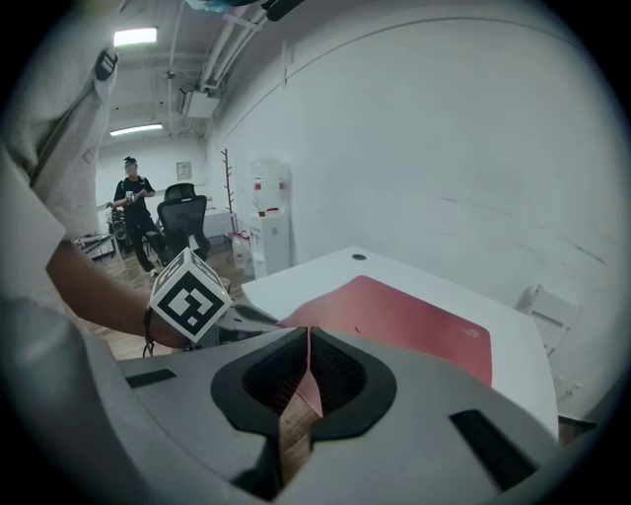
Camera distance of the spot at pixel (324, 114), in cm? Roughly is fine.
78 centimeters
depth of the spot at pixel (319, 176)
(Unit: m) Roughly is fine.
0.96 meters
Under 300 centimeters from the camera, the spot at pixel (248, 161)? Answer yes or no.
yes
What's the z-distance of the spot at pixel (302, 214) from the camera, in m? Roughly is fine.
1.19 meters
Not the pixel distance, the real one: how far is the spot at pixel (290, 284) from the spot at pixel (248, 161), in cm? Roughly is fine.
186 centimeters
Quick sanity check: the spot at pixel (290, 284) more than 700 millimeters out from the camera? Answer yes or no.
no
